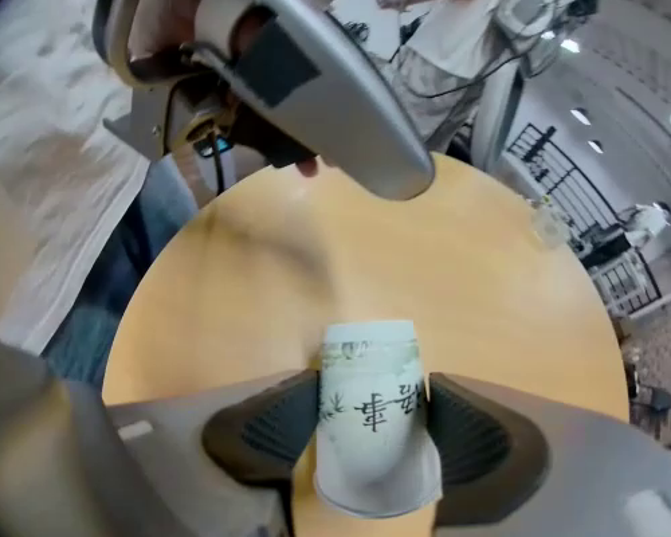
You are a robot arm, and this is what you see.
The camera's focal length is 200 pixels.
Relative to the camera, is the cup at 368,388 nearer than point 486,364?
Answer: yes
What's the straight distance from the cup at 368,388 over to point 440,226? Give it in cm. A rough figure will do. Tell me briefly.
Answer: The estimated distance from point 440,226 to the cup at 368,388 is 26 cm.
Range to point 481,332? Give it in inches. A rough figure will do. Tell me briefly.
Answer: From the lens, point 481,332 is about 7 in away.
